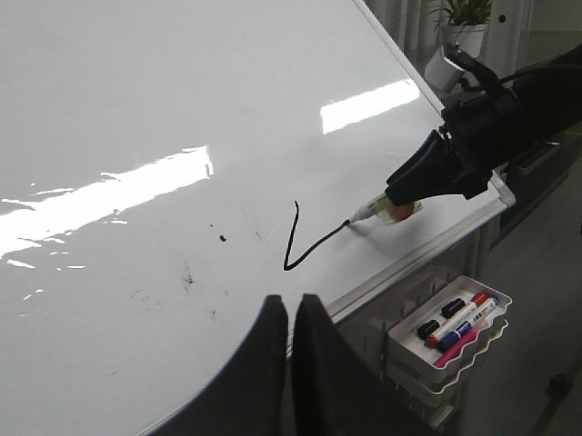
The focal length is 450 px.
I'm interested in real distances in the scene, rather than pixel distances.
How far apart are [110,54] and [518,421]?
4.712 ft

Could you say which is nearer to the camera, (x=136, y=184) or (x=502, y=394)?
(x=136, y=184)

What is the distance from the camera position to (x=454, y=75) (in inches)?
14.82

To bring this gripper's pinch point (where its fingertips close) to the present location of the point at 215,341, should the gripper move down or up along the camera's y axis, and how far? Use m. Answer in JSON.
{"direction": "down", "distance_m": 0.084}

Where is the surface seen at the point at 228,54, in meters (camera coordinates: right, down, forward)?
(-0.075, -0.172, 0.534)

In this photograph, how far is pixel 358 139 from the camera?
0.57 meters

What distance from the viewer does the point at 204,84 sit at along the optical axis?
1.628 ft

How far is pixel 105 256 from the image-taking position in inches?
14.41

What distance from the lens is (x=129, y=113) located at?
1.436 feet

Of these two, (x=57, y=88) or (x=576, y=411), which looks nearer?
(x=57, y=88)

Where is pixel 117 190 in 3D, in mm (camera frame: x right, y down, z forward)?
(-153, -8, 397)

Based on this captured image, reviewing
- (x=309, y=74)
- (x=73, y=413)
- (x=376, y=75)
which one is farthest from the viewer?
(x=376, y=75)

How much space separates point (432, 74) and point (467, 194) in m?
0.11

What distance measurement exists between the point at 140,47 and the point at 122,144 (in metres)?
0.13

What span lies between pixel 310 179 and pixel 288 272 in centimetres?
11.7

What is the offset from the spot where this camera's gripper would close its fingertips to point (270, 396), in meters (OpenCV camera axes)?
(-0.003, -0.002, -0.046)

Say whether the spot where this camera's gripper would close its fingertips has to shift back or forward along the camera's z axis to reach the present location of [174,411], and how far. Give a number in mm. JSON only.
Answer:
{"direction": "forward", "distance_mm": 220}

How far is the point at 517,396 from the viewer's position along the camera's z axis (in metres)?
1.39

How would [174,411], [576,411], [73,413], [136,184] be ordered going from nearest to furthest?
[73,413]
[174,411]
[136,184]
[576,411]

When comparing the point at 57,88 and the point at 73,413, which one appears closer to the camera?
the point at 73,413

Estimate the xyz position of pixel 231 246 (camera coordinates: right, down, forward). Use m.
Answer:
(-0.056, 0.044, 0.418)

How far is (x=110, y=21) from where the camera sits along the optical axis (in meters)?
0.48

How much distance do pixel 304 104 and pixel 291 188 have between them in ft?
0.42

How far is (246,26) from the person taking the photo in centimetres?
56.9

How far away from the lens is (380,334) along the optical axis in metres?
0.60

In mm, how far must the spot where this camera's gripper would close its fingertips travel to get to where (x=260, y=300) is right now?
296

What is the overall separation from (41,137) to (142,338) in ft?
0.63
